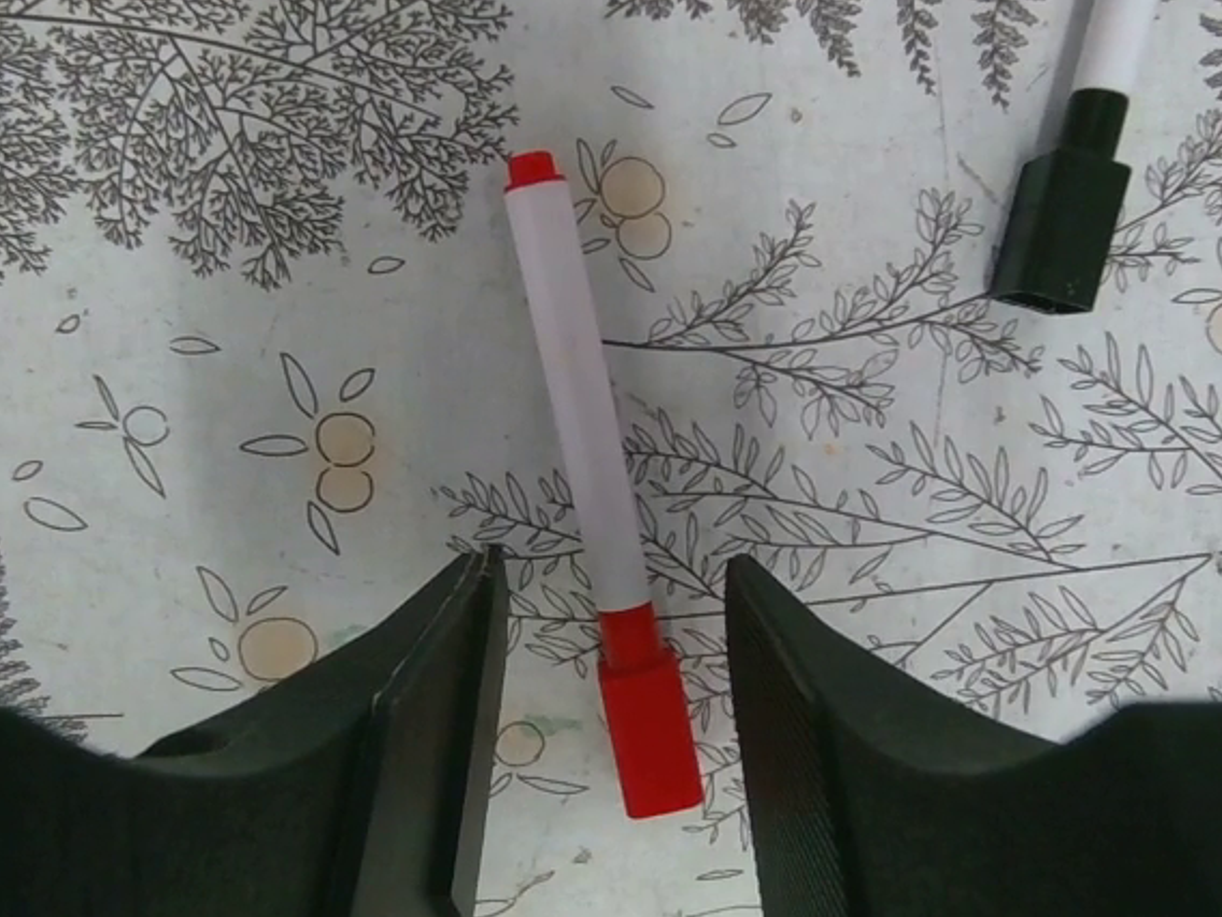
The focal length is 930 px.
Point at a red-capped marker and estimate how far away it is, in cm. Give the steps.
Pixel: (642, 679)
Endpoints: (534, 150), (667, 813)
Size in pixels = √((667 - 534)² + (813 - 150)²) = 676 px
Actual size ≈ 10.7 cm
Depth = focal length × actual size / size in pixels = 930 × 10.7 / 676 = 14.7 cm
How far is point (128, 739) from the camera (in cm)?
15.2
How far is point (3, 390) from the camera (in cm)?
14.5
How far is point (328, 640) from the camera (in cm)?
15.3
